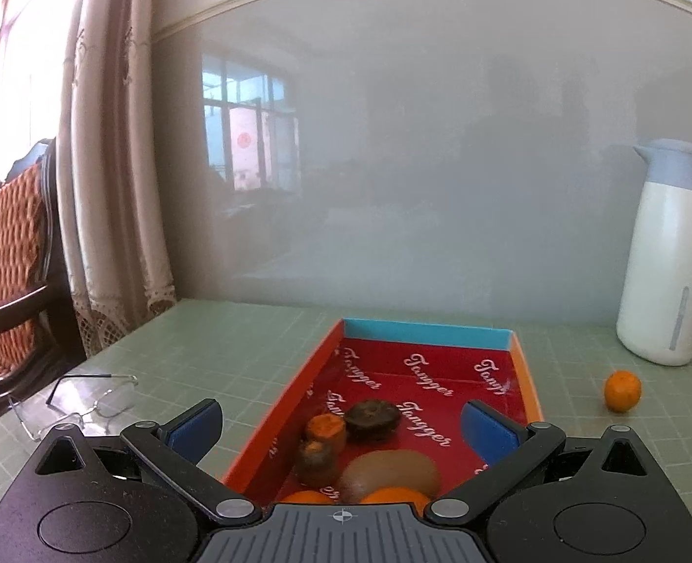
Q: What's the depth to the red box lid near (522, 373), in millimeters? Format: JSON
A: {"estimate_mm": 257}
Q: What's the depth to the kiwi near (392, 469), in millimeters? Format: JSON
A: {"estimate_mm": 181}
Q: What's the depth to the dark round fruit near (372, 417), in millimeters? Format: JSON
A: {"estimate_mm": 256}
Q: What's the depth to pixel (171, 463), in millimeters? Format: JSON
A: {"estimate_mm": 70}
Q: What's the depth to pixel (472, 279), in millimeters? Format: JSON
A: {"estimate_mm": 500}
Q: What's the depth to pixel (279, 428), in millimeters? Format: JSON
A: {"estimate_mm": 221}
